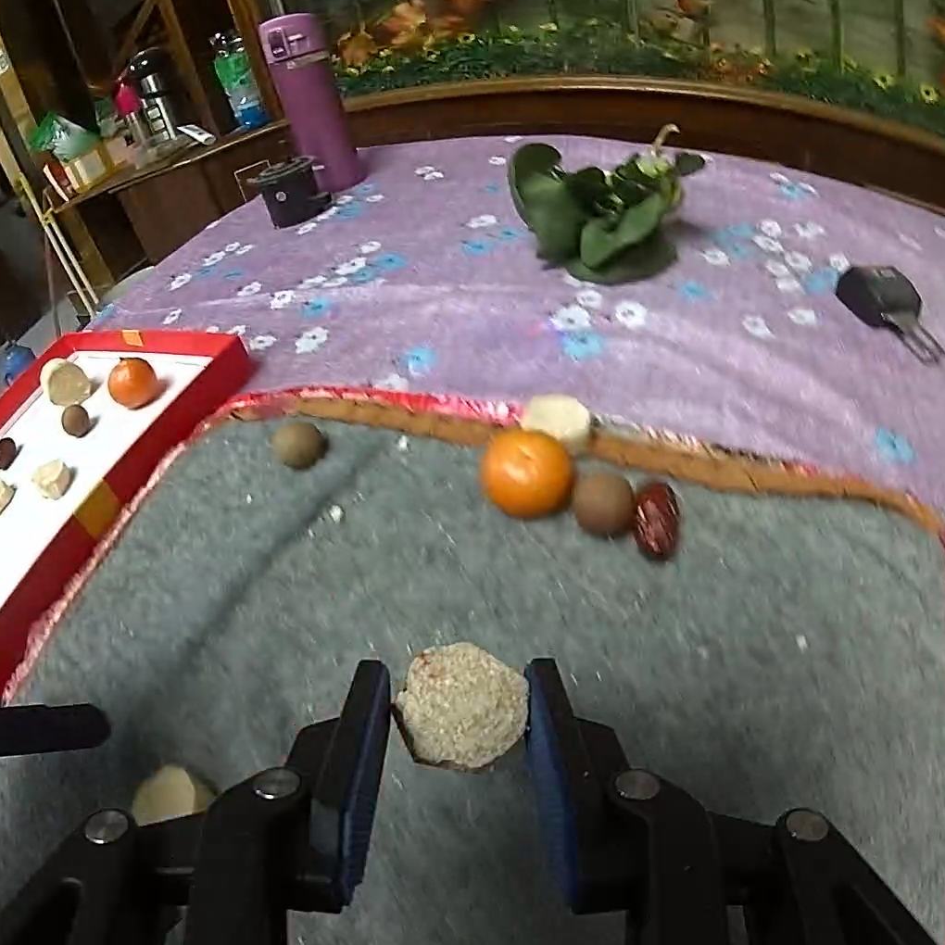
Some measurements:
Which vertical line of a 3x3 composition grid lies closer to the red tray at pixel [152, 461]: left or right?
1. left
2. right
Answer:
1.
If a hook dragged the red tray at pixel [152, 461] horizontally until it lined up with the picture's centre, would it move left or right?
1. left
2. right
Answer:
2.
